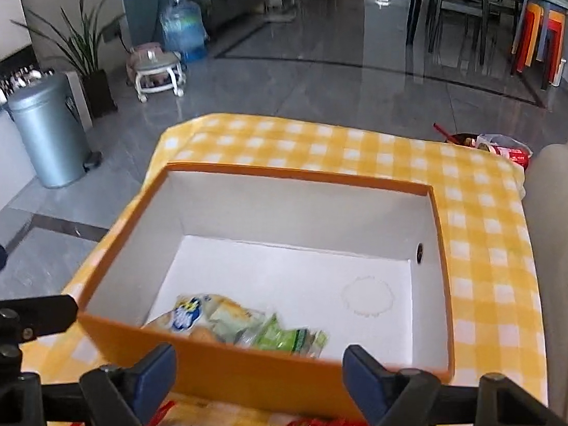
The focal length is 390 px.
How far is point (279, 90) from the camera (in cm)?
181.6
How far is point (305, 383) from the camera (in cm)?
27.3
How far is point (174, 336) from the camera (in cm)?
26.6
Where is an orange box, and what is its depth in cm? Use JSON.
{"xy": [343, 255], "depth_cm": 46.1}
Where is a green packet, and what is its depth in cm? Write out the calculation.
Pixel: (299, 341)
Edges: (260, 329), (321, 352)
Size in the image = sqrt((321 - 260)^2 + (352 - 329)^2) = 65 px
Physical size: about 6.0 cm
Distance from the camera = focal length * physical size / size in the image = 390 * 6.0 / 65 = 36.0 cm
